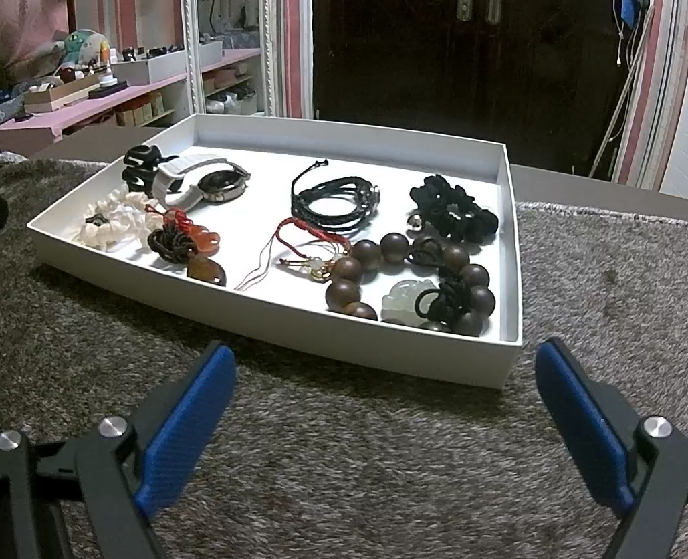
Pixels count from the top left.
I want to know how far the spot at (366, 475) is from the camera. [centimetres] Maybe 15.5cm.
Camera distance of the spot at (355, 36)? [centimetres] Maybe 157.0cm.
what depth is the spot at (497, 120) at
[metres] About 1.610m.
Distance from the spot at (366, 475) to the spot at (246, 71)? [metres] It's about 2.393m.
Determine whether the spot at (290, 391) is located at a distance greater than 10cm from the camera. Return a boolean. True
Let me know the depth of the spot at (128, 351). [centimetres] Looks like 20.3cm.
